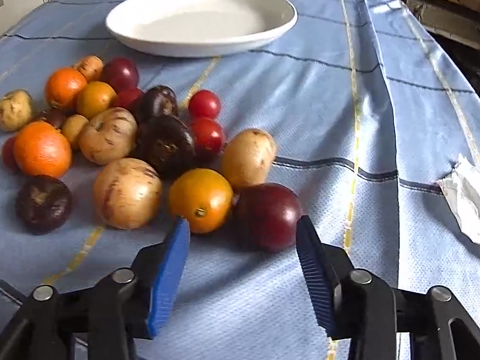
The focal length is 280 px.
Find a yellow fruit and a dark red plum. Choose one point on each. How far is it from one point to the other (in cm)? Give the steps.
Yellow fruit: pixel (200, 198), depth ≈ 14.6 cm
Dark red plum: pixel (269, 215), depth ≈ 14.3 cm
Offset in the image plane ≈ 3.7 cm
Depth offset = 14.6 - 14.3 = 0.3 cm
Total distance = √(offset in the image plane² + depth offset²) = √(3.7² + 0.3²) = 3.7 cm
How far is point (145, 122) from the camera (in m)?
0.19
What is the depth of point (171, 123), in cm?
17.7
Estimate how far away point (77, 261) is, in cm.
13.6
